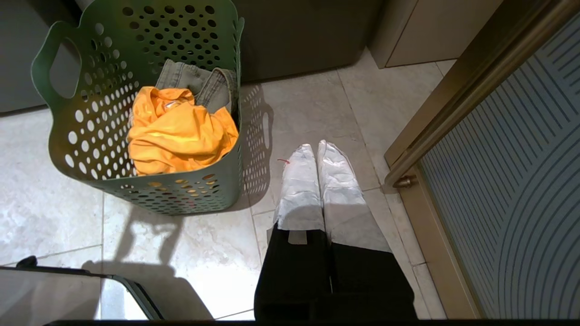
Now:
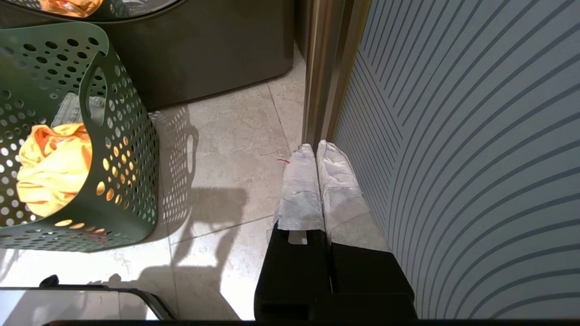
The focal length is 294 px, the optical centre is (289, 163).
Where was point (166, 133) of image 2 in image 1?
[242, 109]
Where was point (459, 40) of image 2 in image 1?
out of view
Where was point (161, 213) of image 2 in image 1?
[242, 184]
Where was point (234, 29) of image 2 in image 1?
[330, 14]
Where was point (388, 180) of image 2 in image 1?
[532, 156]
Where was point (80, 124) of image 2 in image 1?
[184, 89]
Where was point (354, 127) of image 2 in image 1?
[484, 109]
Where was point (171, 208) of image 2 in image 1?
[251, 180]
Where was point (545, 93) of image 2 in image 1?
out of view
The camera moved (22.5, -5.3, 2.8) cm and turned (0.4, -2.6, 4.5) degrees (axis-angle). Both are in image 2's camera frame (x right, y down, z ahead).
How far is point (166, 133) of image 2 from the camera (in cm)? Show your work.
In image 1: (242, 109)
Lens distortion: small
With the camera's turn undone = (242, 109) rotated by (-0.4, 2.6, -4.5) degrees = (252, 115)
Parallax in x = 252 - 166 = 86 px
Pixels from centre = 252 - 289 = -37 px
Depth = (focal length * move right - pixels from centre * move ahead) / parallax = (294 * 22.5 - (-37) * 2.8) / 86 = (6615 - (-103.6)) / 86 = 6718.6 / 86 = 78.1 cm
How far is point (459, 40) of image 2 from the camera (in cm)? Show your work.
In image 1: out of view, so can't triangulate
Depth by eye ~ 18.7 cm
